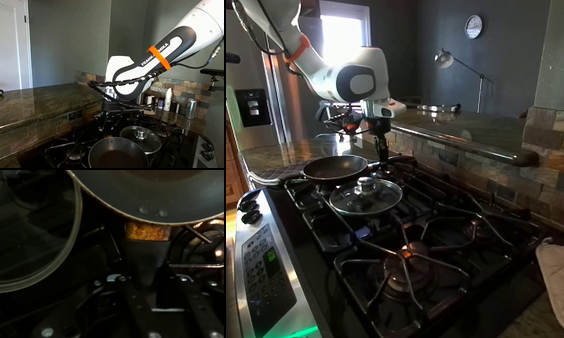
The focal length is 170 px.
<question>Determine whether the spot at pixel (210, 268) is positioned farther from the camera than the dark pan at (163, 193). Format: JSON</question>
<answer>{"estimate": true}</answer>
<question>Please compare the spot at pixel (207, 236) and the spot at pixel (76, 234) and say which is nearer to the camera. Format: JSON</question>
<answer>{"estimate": "spot at pixel (76, 234)"}</answer>
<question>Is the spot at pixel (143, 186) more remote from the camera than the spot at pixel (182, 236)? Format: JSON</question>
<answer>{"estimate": false}</answer>
